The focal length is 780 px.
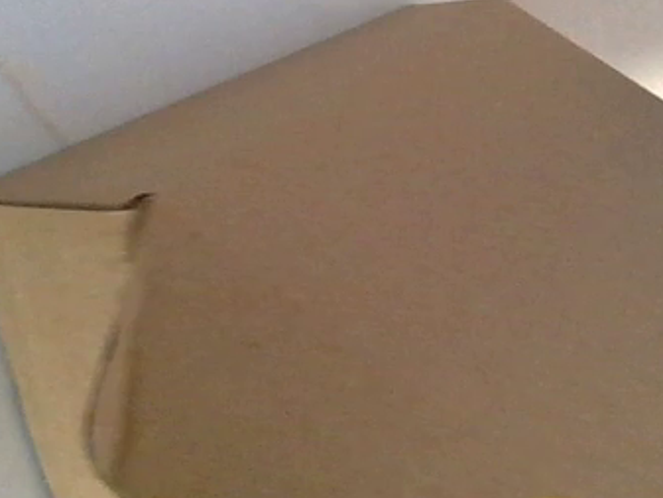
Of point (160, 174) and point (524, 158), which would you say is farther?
point (524, 158)

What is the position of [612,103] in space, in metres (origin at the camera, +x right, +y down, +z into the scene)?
(0.111, -0.057, 0.302)

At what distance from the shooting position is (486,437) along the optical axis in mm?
149

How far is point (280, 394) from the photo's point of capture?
136 mm

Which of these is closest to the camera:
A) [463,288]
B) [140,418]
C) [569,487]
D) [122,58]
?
[140,418]

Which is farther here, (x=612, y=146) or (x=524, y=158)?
(x=612, y=146)

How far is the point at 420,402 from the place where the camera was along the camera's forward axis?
14.7 cm

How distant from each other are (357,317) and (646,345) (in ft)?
0.278

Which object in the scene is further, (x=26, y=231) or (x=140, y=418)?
(x=26, y=231)

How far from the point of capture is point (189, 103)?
0.231 meters

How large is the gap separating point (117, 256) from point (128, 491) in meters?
0.047

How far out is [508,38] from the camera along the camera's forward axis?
1.060 feet

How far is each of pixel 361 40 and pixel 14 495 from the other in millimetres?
203

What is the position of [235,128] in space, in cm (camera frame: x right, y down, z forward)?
(-2.4, -3.0, 19.5)

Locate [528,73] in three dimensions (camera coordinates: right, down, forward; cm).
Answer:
(7.5, -6.7, 29.5)

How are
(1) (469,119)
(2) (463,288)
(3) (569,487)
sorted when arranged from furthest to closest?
(1) (469,119) > (2) (463,288) > (3) (569,487)

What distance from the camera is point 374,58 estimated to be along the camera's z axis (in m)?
0.269

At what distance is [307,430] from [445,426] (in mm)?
28

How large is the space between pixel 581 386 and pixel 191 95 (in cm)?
14.6

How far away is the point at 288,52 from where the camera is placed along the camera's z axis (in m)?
0.293

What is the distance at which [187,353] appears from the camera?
0.135 metres

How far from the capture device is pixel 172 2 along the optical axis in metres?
0.233

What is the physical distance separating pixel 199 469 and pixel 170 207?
54mm
